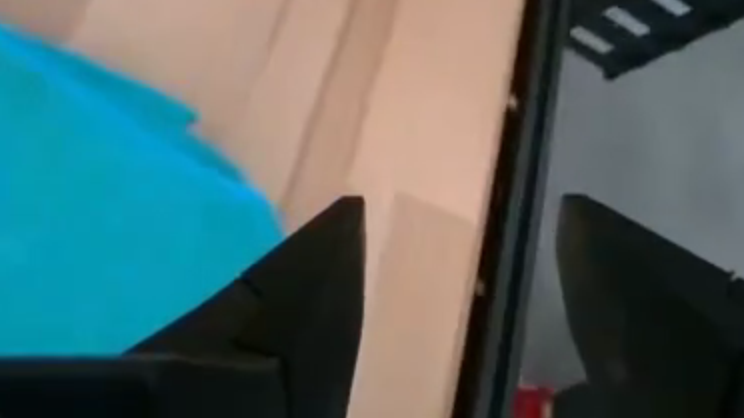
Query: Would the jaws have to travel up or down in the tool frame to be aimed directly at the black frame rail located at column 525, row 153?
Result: down
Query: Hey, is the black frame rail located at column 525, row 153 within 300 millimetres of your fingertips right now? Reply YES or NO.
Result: YES
